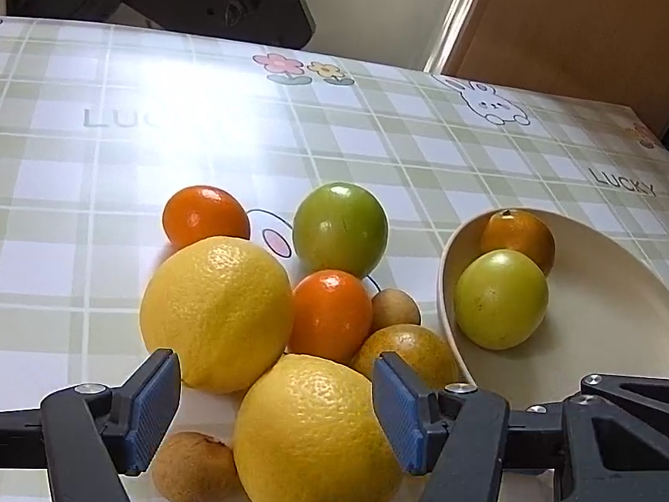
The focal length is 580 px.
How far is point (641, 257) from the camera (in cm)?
37.4
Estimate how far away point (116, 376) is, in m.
0.215
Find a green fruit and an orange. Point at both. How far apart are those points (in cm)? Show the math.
Green fruit: at (338, 222), depth: about 25.7 cm
Orange: at (197, 212), depth: about 25.3 cm
Offset in the image plane: about 6.3 cm
Depth offset = 25.7 - 25.3 = 0.4 cm
Total distance = sqrt(offset in the image plane^2 + depth offset^2) = sqrt(6.3^2 + 0.4^2) = 6.3 cm
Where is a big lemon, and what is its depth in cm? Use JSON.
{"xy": [218, 302], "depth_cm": 19.0}
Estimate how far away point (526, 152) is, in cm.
44.1
